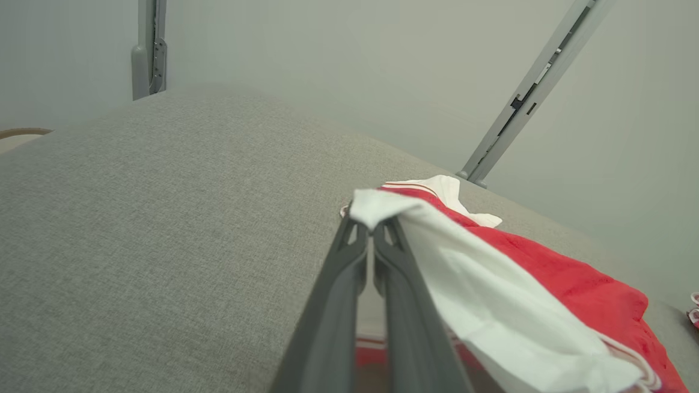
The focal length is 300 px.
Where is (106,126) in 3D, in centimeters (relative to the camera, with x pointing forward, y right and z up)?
(31.3, -26.1, 7.5)

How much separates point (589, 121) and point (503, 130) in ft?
0.72

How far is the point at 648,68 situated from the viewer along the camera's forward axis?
2.161 feet

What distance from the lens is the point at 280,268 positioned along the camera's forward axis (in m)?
0.24

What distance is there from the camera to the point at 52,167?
0.25m

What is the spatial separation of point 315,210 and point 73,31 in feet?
2.18

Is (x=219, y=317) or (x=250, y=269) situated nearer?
(x=219, y=317)

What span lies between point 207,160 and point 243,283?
0.15 metres

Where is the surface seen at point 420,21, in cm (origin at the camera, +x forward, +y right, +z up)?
(71.5, 17.7, 43.9)

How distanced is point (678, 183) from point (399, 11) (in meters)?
0.93

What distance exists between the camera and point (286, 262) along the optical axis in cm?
24.8

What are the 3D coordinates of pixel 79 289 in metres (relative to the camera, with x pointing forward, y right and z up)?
(0.186, -0.173, -0.060)

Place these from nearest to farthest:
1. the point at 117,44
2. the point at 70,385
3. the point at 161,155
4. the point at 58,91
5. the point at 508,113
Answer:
the point at 70,385 < the point at 161,155 < the point at 58,91 < the point at 117,44 < the point at 508,113

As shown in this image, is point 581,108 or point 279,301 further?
point 581,108

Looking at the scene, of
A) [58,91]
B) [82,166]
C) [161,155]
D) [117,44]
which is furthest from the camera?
[117,44]

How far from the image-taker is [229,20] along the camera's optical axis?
2.604 feet

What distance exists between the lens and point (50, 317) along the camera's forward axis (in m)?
0.17

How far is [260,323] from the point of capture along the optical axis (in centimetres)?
20.8

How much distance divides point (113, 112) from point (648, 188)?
125.1 cm

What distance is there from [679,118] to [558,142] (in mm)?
301

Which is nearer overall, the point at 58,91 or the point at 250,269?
the point at 250,269

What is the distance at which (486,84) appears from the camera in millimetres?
762

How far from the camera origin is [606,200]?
843 mm
